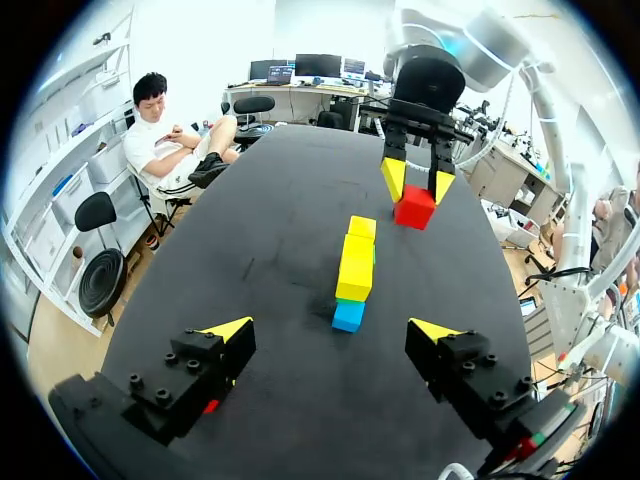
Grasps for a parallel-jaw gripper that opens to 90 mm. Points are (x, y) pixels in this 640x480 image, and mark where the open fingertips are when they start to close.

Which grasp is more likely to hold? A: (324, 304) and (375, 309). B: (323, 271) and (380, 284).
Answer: B

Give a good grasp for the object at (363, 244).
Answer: [[330, 259], [377, 268]]

